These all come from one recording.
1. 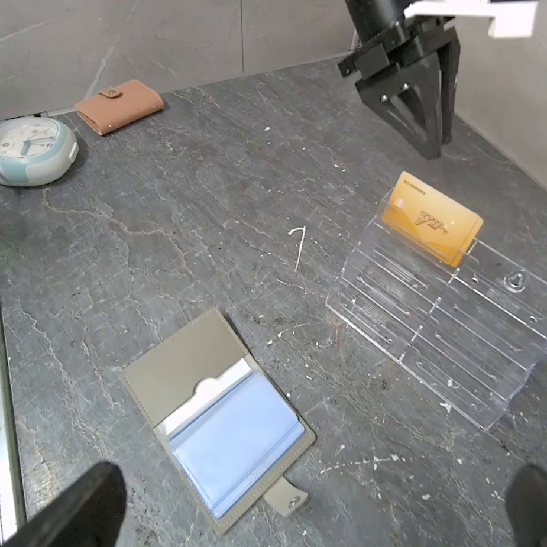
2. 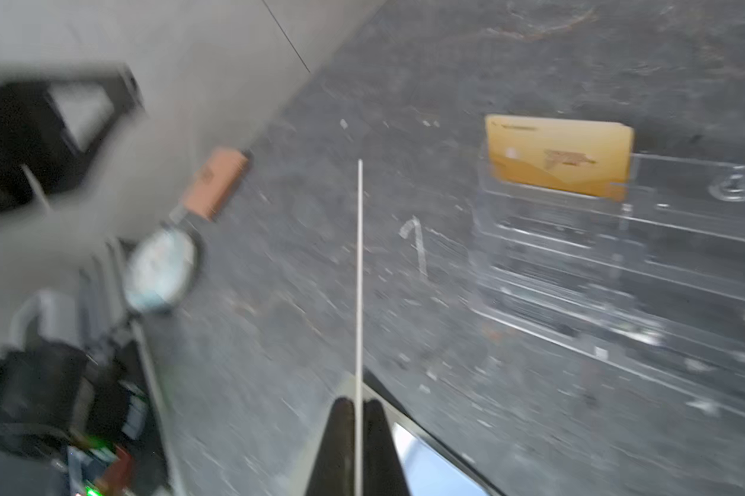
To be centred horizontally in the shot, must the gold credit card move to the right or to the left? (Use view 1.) left
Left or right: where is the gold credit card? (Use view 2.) right
